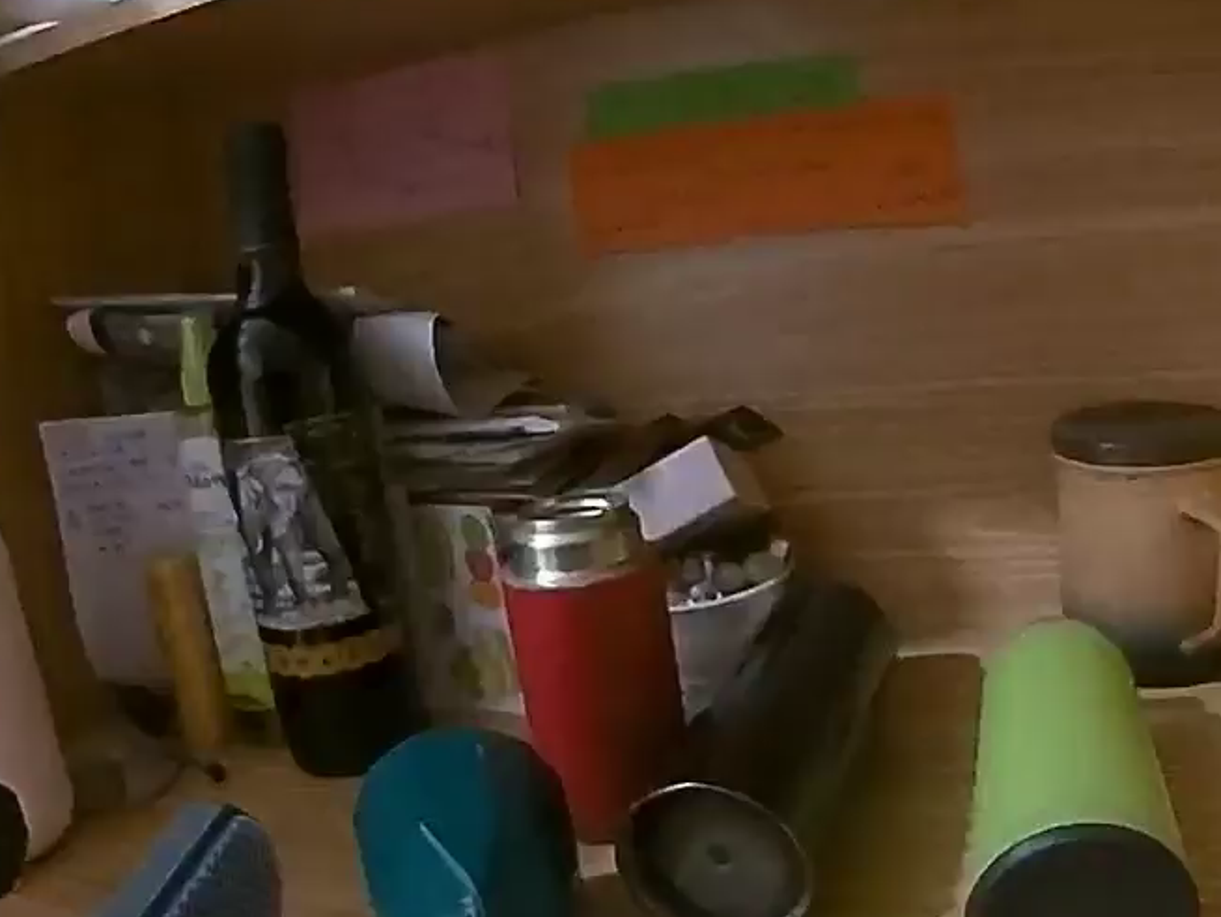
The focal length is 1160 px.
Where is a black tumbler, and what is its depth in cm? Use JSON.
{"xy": [721, 843], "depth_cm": 35.5}
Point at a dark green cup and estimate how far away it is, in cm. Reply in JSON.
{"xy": [462, 818], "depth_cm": 33.0}
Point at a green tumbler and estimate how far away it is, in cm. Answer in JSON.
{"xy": [1083, 910], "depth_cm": 29.0}
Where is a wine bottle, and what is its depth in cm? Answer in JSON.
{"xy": [286, 389], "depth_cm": 46.4}
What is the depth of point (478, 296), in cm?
63.8
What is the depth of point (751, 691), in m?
0.414
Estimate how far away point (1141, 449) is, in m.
0.479
